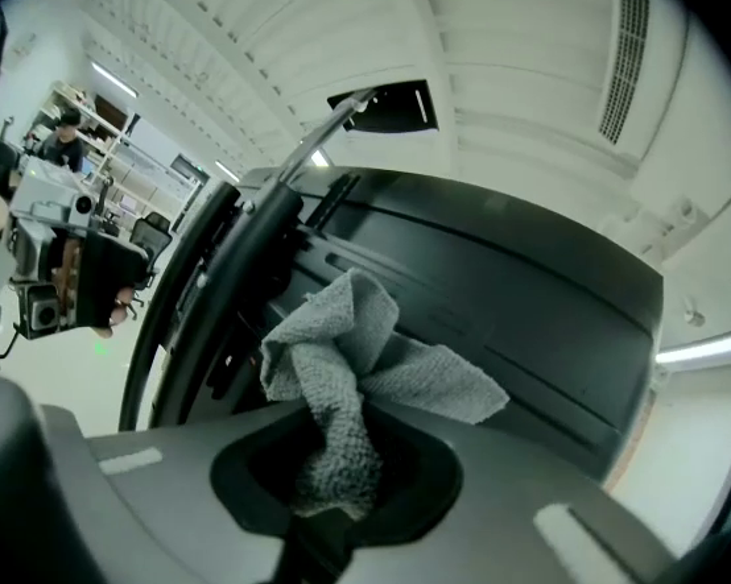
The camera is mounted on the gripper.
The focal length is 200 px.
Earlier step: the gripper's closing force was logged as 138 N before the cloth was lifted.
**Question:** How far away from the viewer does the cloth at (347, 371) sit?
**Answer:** About 96 millimetres.

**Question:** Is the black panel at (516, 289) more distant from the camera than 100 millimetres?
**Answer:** Yes.

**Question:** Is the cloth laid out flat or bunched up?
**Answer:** The cloth is bunched up.

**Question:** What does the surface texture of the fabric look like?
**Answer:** It has a bumpy, knitted or terry-like texture.

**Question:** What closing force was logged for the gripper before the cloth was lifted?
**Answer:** 138 N

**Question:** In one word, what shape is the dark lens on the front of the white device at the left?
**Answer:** Round

